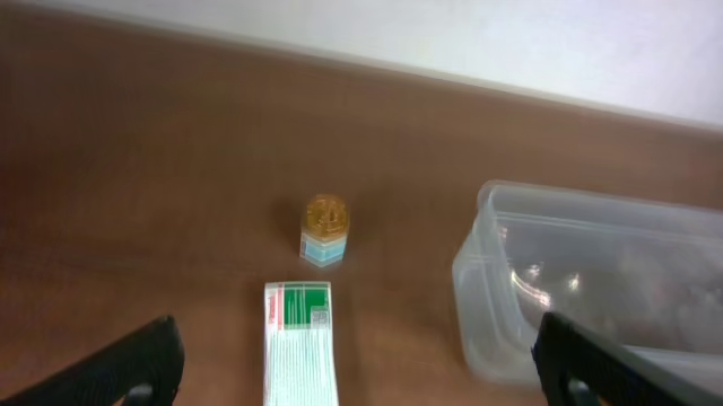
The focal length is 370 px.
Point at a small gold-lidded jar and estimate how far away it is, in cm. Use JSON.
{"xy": [324, 223], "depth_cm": 30.1}
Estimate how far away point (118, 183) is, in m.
0.35
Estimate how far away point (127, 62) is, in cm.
48.0
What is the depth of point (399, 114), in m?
0.51
